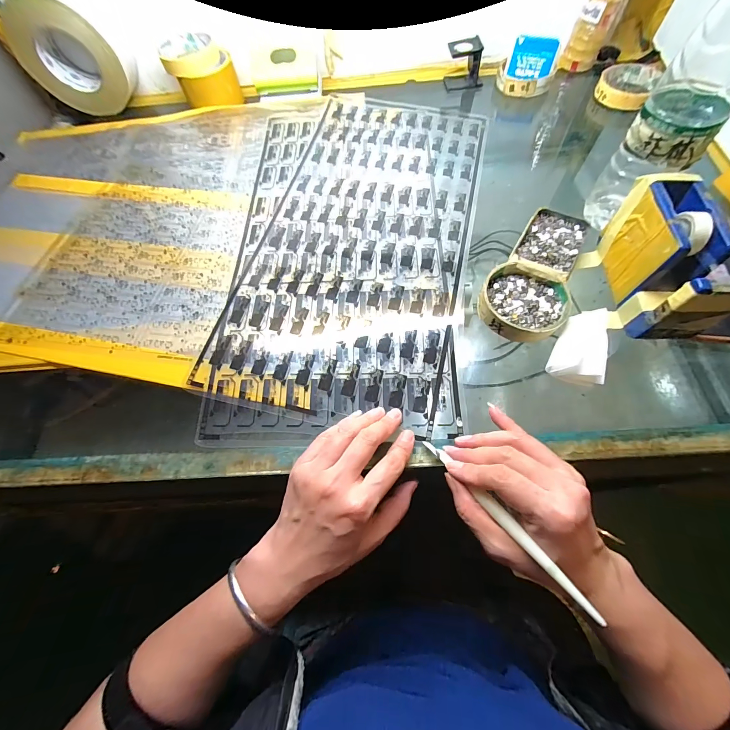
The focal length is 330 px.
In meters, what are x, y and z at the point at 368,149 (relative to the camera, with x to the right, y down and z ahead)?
(0.005, -0.300, 0.456)

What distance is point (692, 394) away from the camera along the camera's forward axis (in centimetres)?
46.1

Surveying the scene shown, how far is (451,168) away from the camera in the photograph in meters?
0.433

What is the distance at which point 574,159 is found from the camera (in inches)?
29.31

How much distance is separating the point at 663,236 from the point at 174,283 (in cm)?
47.8

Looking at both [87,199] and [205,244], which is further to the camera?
[87,199]

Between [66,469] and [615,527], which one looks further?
[615,527]

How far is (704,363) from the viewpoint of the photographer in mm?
475

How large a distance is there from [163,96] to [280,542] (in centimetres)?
77.0

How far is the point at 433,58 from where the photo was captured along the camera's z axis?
0.570 meters

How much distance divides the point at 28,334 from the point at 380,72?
25.84 inches

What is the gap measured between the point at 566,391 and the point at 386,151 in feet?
1.375

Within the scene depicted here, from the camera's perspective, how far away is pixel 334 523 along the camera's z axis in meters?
0.229

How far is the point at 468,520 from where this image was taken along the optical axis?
0.239 m

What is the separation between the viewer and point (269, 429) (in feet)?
0.980

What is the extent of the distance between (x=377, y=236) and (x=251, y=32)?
0.481 m

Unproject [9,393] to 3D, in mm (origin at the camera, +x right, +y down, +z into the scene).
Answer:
(-531, 43, 489)

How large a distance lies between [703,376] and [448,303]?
1.412 ft

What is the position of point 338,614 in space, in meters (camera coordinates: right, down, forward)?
(-0.034, 0.316, 0.415)

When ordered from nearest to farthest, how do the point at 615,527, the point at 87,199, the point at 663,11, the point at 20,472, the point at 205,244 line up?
the point at 20,472
the point at 205,244
the point at 87,199
the point at 663,11
the point at 615,527

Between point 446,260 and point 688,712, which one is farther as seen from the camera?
point 446,260

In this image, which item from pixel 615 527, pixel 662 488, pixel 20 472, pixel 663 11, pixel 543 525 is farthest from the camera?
pixel 615 527

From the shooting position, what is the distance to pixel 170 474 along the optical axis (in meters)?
0.289
